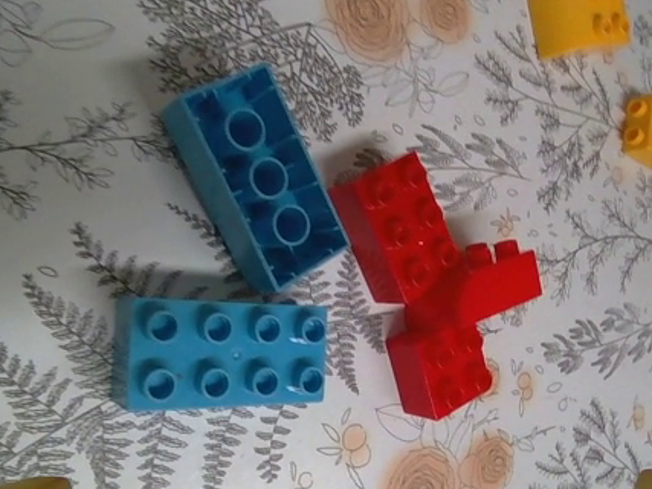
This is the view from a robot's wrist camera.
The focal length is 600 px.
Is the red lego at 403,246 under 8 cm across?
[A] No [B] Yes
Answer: B
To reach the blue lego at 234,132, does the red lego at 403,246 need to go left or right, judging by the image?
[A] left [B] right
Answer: A
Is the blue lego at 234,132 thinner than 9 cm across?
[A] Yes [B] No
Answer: A
